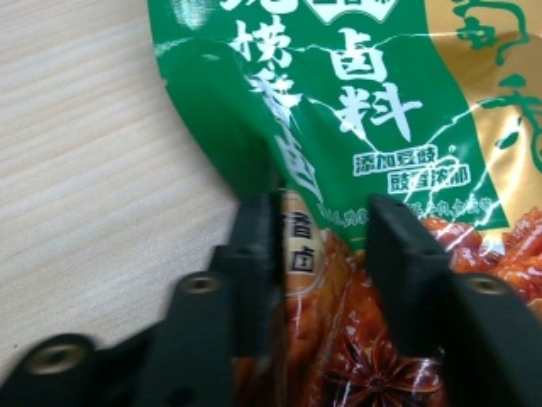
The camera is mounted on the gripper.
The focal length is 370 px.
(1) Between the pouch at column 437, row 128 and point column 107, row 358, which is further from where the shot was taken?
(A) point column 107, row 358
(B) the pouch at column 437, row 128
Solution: B
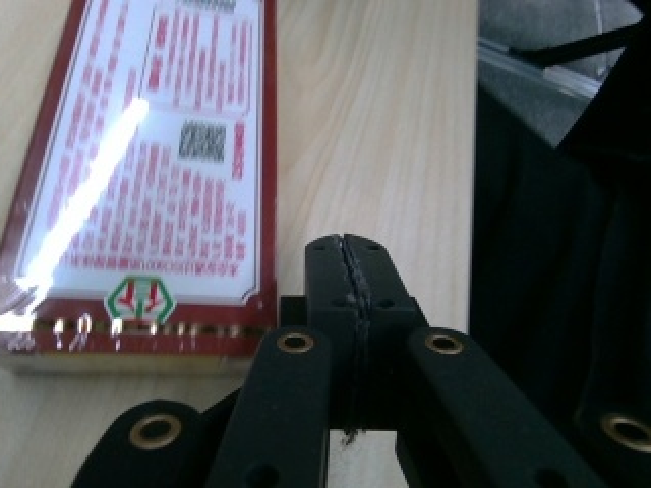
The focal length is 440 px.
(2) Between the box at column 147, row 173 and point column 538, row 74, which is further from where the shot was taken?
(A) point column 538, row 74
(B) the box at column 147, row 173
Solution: A
